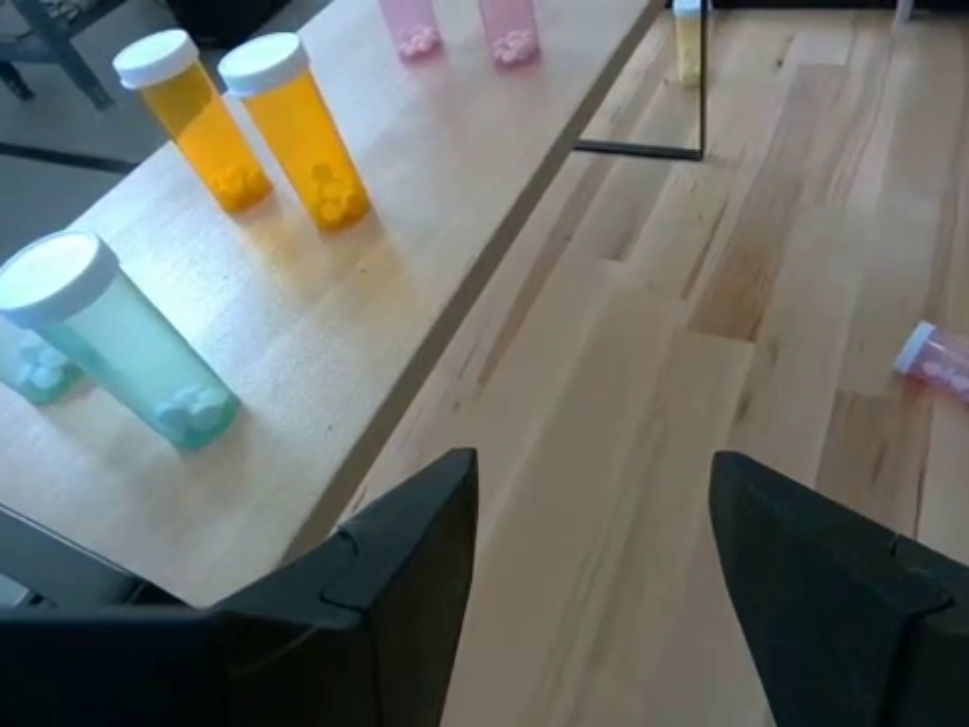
To move the white cap at (55, 275) to the centre of the picture, should it be slid right or left? Answer in JSON.
=> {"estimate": "right"}
Would a rightward sideways sweep of the gripper, in the camera's view, be the direction that could clip the white cap at (55, 275)? Answer in JSON.
=> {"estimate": "no"}
